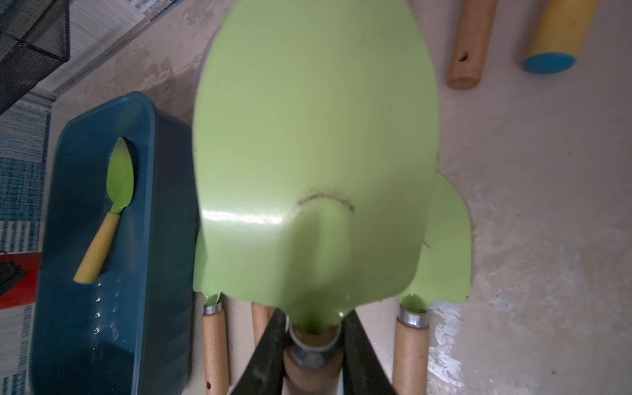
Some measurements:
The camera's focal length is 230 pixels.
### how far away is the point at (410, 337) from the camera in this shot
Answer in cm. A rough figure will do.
Depth: 16 centimetres.

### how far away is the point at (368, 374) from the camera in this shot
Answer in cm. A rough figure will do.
Depth: 6 centimetres.

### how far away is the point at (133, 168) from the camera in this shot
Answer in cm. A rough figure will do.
Depth: 36 centimetres.

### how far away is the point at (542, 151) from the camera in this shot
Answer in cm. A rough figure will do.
Depth: 16 centimetres.

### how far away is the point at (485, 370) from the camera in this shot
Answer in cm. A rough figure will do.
Depth: 16 centimetres.

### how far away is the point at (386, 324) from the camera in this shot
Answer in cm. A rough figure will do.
Depth: 19 centimetres.

